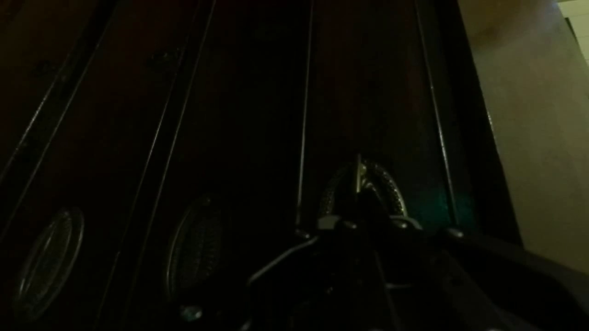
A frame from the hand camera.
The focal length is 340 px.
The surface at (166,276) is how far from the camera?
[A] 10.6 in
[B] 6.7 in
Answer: [A]
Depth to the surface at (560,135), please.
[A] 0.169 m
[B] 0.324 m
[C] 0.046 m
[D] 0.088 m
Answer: [B]
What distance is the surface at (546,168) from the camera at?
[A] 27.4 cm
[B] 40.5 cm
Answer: [A]
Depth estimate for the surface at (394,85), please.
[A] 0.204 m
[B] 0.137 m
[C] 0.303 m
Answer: [C]
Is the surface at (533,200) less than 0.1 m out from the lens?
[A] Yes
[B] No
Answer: [B]
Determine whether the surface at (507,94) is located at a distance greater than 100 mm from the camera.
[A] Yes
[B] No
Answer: [A]
